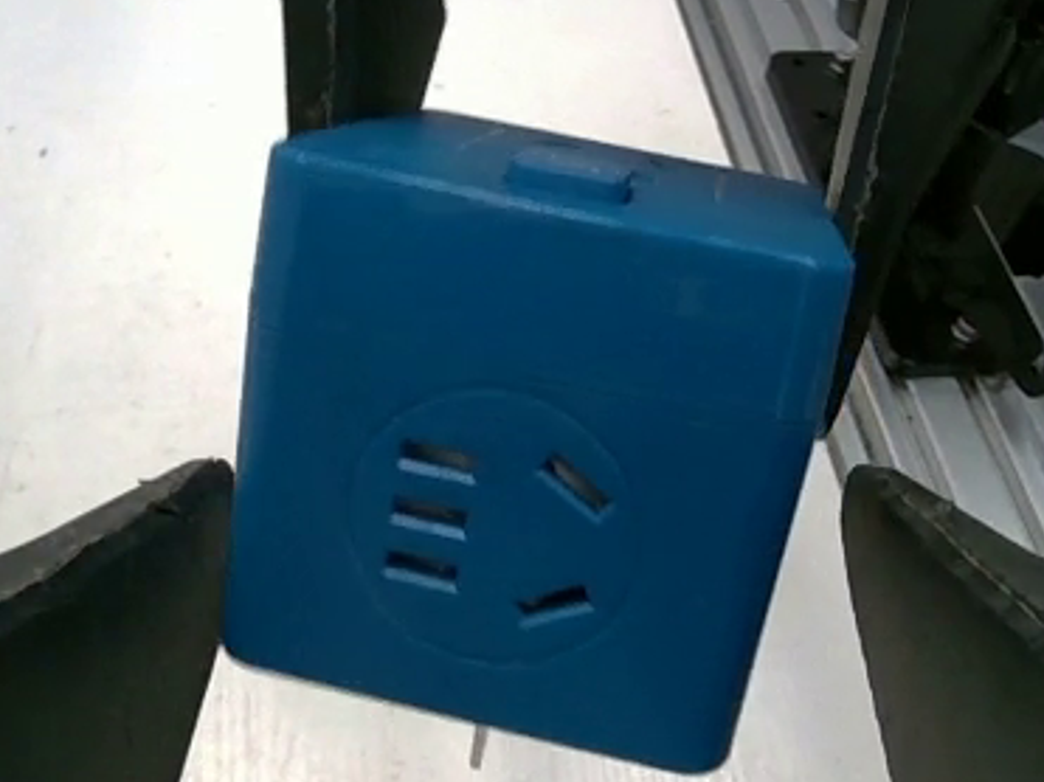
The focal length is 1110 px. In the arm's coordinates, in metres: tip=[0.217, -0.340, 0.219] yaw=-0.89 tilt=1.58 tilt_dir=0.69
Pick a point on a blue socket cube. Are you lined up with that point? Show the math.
Blue socket cube: at (544, 353)
Spot straight below the gripper: (535, 488)
Gap right in the image ≈ -0.001 m
Gap up in the image ≈ -0.013 m, ignoring height (the point only appears above the landing spot because of the viewpoint)
Image right, in the arm's axes = (cos(yaw), sin(yaw)) = (cos(-0.89), sin(-0.89)) = (0.629, -0.777)
Image up, in the arm's axes = (-sin(yaw), cos(yaw)) = (0.777, 0.629)
Move = gap right × image right + gap up × image up = -0.001 × (0.629, -0.777) + (-0.013) × (0.777, 0.629) = (-0.011, -0.007) m
Target = tip + move = (0.217, -0.340) + (-0.011, -0.007) = (0.206, -0.347) m
Distance to move = √((-0.011)² + (-0.007)²) = 0.013 m
Lined up (within 0.02 m)? 0.013 < 0.02, so yes
